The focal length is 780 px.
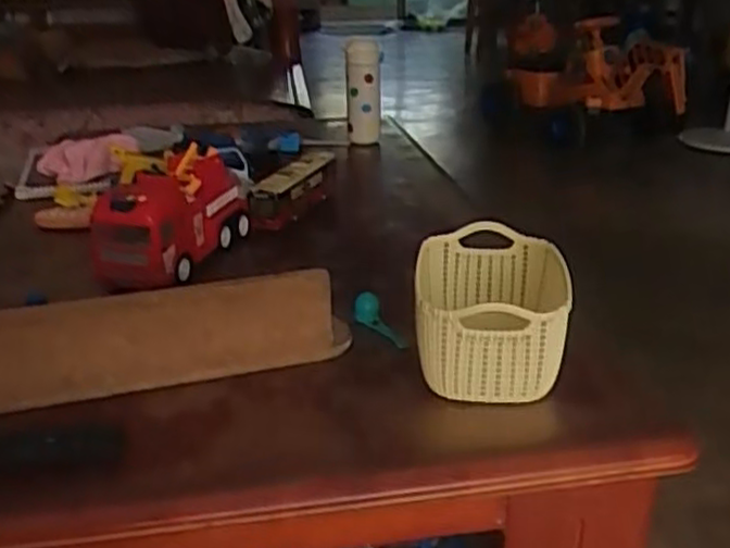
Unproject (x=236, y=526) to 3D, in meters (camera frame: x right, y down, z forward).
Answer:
(-0.098, 0.193, 0.594)

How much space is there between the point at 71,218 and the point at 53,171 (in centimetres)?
24.1

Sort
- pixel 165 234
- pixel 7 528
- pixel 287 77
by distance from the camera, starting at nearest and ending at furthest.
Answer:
1. pixel 7 528
2. pixel 165 234
3. pixel 287 77

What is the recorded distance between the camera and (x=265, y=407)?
71.0 centimetres

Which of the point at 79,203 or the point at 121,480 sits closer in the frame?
the point at 121,480

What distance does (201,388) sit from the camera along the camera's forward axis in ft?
2.395

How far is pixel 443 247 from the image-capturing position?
83.1 cm

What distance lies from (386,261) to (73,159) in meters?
0.591

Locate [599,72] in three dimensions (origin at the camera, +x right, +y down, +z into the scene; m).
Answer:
(0.801, -0.690, 2.667)

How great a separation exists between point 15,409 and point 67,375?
0.051 metres

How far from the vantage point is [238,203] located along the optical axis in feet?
3.522

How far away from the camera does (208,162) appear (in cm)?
103.7

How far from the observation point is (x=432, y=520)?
65.3cm

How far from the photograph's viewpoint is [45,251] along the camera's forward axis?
3.652 ft

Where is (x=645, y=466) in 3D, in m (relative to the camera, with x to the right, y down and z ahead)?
(0.232, 0.159, 0.644)

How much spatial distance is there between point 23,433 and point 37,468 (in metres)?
0.041

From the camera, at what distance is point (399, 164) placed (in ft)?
4.691

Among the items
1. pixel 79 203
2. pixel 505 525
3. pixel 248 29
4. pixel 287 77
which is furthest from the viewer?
pixel 248 29

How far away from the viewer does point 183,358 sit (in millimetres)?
719

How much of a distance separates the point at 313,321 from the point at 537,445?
239mm

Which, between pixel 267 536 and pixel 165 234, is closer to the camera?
pixel 267 536

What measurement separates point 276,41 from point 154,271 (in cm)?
174.0

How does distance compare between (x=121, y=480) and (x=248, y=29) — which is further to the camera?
(x=248, y=29)
